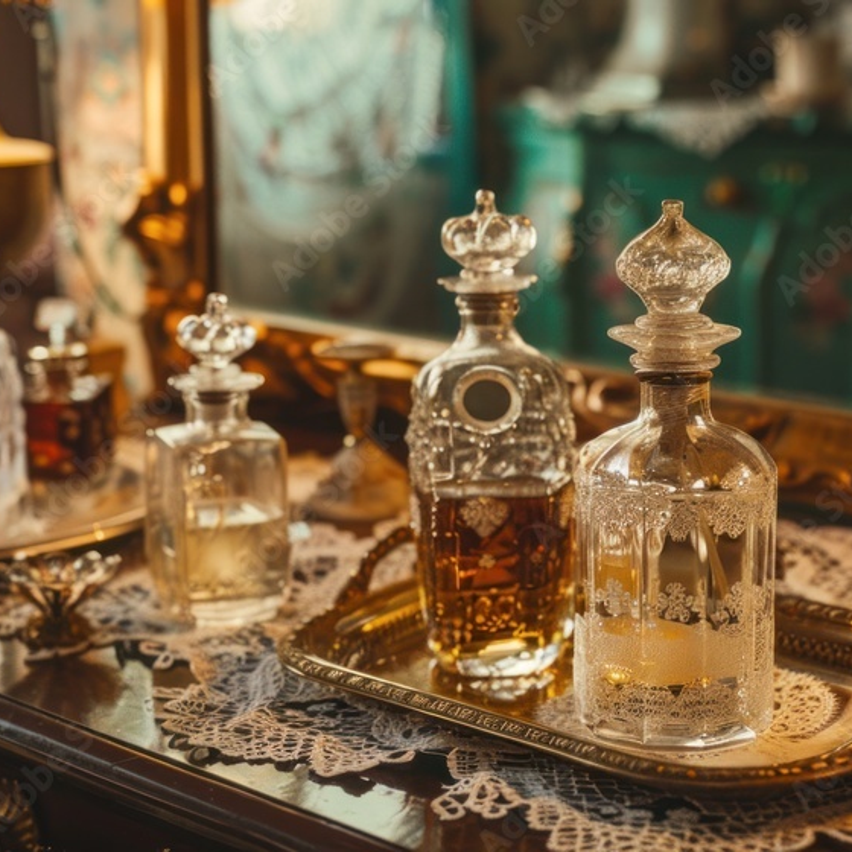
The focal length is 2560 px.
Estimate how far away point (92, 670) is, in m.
1.177
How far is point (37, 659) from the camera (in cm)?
119.4
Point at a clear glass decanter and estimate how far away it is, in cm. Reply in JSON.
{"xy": [676, 525], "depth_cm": 105.2}
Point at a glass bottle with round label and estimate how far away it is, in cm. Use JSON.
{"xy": [493, 469], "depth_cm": 116.4}
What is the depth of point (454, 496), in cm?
113.6
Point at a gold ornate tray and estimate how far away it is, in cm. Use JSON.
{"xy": [810, 639], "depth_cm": 115.9}
